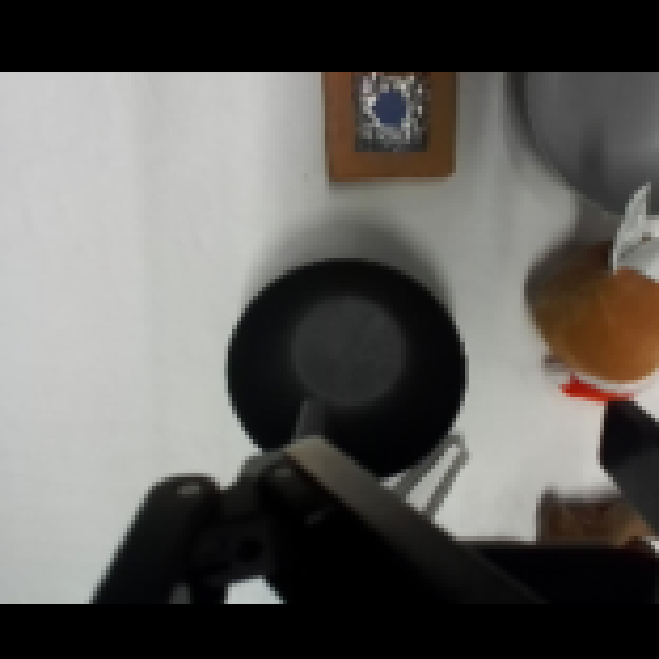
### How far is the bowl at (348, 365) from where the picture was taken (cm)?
The camera sees the bowl at (348, 365) at a depth of 43.1 centimeters.

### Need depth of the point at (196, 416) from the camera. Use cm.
The photo places the point at (196, 416) at a depth of 45.7 centimeters.

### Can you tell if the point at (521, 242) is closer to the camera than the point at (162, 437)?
yes

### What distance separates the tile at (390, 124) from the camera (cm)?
The depth at the tile at (390, 124) is 36.3 centimeters.

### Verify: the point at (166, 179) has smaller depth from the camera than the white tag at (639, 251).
no

